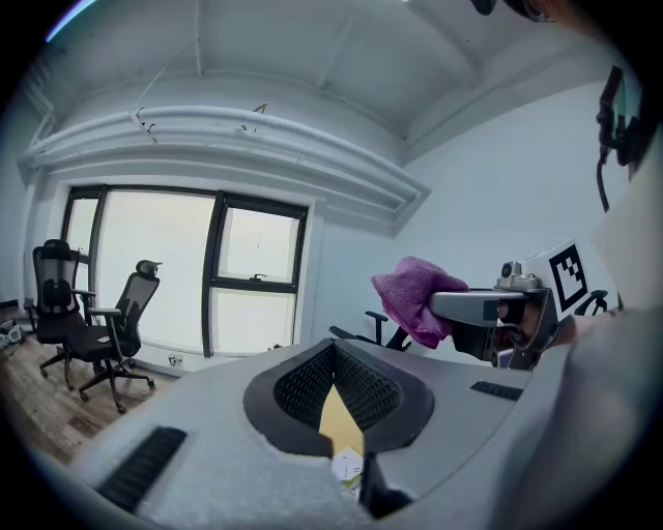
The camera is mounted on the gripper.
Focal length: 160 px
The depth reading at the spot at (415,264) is 15.0 cm.
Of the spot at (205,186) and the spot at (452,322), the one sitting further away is the spot at (205,186).
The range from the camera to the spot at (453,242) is 115.4 cm.
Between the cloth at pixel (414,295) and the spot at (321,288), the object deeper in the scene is the spot at (321,288).
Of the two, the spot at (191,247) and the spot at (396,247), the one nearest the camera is the spot at (191,247).
